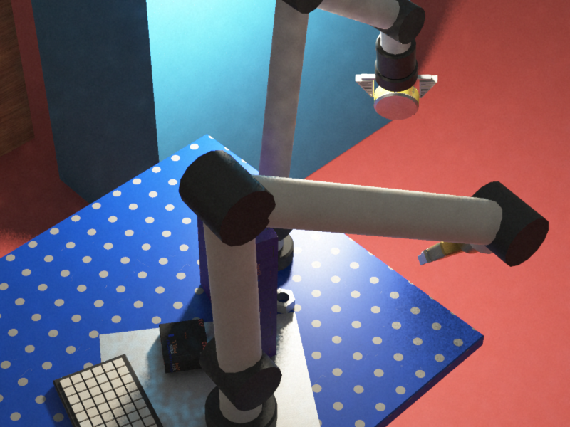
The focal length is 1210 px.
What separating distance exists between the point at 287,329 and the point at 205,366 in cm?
27.0

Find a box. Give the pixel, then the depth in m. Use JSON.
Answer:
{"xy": [182, 344], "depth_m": 2.065}

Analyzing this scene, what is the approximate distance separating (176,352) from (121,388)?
112mm

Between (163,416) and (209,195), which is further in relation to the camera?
(163,416)

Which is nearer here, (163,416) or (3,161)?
(163,416)

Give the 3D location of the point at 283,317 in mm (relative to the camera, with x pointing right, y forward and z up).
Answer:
(-3, 2146, -186)

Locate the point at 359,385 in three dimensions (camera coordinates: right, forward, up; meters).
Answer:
(0.126, 2.044, -0.292)

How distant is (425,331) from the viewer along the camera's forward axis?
2.130m

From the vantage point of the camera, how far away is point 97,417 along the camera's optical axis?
6.459ft

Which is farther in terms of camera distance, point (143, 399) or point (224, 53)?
point (224, 53)

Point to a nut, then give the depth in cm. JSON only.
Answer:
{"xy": [287, 297], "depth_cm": 216.8}

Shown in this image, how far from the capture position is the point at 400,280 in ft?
7.266

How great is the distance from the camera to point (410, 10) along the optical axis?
2.041m

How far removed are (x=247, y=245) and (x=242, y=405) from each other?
13.20 inches

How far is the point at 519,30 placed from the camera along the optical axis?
386.7cm

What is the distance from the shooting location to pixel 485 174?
3389mm

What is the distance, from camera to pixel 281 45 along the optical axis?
191.2cm

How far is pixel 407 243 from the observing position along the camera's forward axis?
3.193 meters

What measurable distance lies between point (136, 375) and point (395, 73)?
0.702 meters
